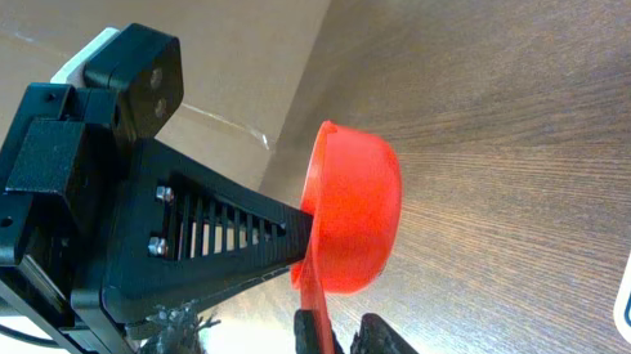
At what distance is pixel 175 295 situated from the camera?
13.3 centimetres

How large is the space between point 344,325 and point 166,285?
11.92 inches

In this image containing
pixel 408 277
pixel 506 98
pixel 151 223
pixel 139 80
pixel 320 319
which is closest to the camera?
pixel 320 319

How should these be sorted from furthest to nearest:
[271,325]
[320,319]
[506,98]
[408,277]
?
[271,325] → [408,277] → [506,98] → [320,319]

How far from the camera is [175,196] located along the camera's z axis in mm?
156

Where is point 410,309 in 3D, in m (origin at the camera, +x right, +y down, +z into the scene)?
(0.073, 0.103, 0.329)

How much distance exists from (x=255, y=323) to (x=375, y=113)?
349mm

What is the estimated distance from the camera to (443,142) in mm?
372

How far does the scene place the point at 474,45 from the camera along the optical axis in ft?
1.254

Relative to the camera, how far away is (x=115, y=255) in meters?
0.127

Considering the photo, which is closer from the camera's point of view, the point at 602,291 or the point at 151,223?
the point at 151,223

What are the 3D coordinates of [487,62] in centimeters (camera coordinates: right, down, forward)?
(14.2, -9.5, 35.8)

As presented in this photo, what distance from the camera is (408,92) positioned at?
1.504ft

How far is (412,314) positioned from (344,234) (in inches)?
8.76

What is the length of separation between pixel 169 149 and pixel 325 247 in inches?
2.84

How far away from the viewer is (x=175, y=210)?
0.154 metres

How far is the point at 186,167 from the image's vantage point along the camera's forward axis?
156 mm

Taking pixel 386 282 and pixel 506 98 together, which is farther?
pixel 386 282

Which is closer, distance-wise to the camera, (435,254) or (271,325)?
(435,254)

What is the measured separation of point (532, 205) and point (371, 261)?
175 mm

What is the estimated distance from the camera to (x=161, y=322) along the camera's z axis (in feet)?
0.469

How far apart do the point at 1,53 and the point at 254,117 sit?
487 mm

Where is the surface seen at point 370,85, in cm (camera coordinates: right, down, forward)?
(7.1, -12.0, 55.8)
